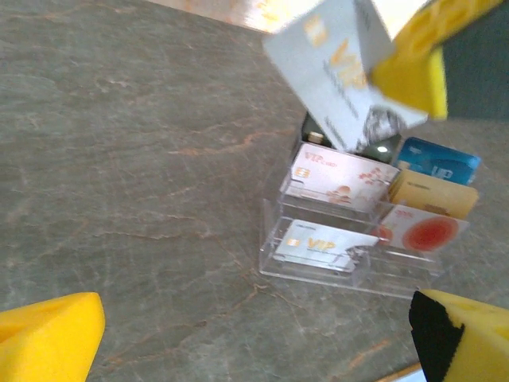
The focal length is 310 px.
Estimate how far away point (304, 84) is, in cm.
16.0
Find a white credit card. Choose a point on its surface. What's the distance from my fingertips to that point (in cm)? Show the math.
Where the fingertips would meet: at (254, 307), depth ~ 9.4 cm
White credit card: at (329, 175), depth ~ 28.6 cm
Ahead = object depth - fingertip depth = 28.6 - 9.4 = 19.2 cm
Right of the fingertips ~ 7.1 cm
Down from the fingertips ~ -5.0 cm
Total distance = sqrt(ahead**2 + right**2 + down**2) = sqrt(19.2**2 + 7.1**2 + (-5.0)**2) = 21.1 cm
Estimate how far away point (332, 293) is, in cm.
30.1
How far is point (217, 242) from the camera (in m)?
0.294
